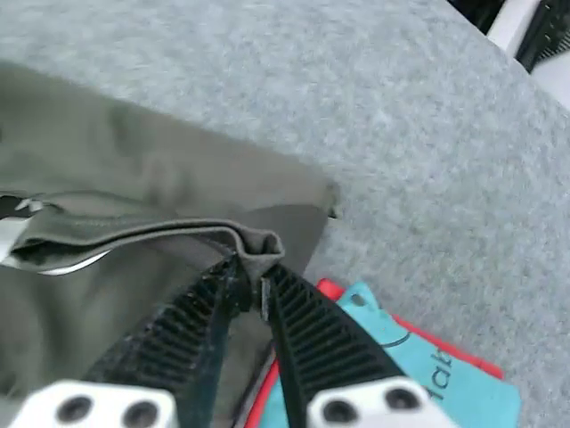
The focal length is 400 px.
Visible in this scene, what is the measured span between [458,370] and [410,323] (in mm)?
46

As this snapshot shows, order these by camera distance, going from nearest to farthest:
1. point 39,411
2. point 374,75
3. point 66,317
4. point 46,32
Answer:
point 39,411 → point 66,317 → point 46,32 → point 374,75

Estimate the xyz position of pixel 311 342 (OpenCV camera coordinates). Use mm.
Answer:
(7, 31, 94)

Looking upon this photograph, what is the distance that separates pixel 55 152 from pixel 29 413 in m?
0.200

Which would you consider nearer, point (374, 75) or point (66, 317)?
point (66, 317)

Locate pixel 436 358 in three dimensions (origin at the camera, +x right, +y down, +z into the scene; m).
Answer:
(0.103, 0.098, 0.267)

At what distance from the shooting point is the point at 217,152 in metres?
0.261

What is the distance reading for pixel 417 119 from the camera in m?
0.308

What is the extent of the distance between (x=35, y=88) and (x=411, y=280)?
286 millimetres

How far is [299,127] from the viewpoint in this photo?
0.290 m

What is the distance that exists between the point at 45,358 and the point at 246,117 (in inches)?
7.34

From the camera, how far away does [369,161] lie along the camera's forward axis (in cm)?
30.0

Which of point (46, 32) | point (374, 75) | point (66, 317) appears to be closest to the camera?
point (66, 317)

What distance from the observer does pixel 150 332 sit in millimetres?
95

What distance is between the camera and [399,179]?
305 millimetres

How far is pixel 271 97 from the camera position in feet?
0.938

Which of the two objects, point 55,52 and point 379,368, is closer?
point 379,368

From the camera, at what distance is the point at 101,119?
248 mm

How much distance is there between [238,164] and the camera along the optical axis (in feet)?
0.860

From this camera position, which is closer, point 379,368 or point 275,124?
point 379,368

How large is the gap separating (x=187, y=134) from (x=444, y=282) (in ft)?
0.722

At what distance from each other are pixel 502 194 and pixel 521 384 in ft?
0.504

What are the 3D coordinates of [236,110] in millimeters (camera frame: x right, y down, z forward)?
(-30, -68, 281)
